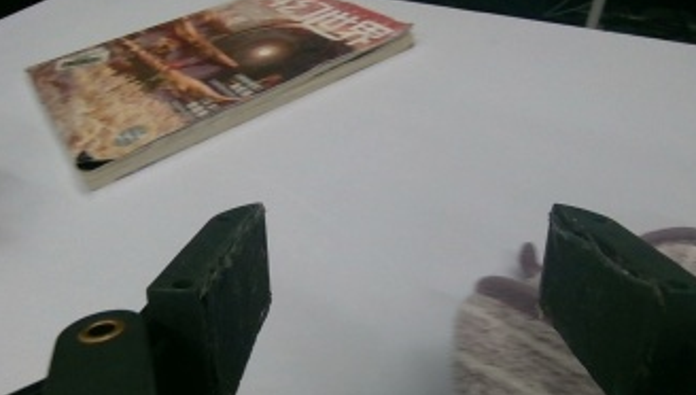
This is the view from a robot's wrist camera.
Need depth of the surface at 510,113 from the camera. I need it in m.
0.302 metres

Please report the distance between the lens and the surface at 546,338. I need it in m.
0.129 metres

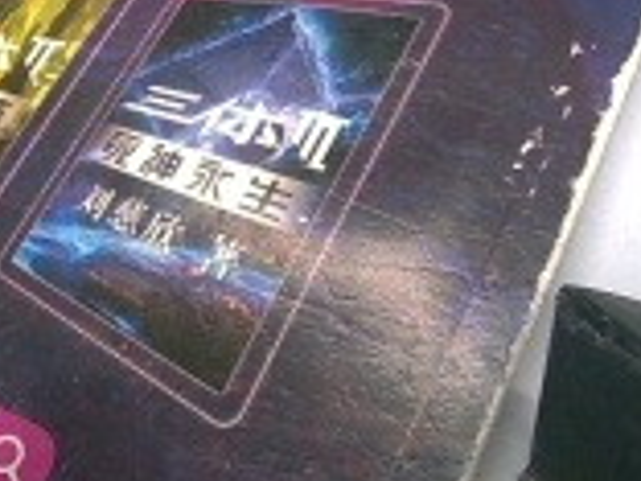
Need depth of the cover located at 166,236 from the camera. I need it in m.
0.122 metres

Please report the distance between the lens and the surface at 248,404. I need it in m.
0.109 metres

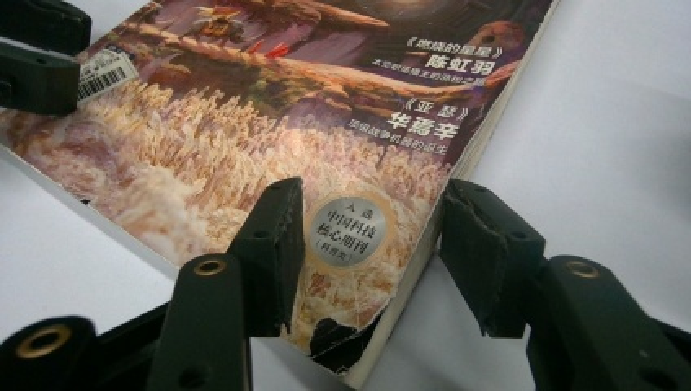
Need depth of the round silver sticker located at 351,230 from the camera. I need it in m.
0.093 metres

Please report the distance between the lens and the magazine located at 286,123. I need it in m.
0.121 metres

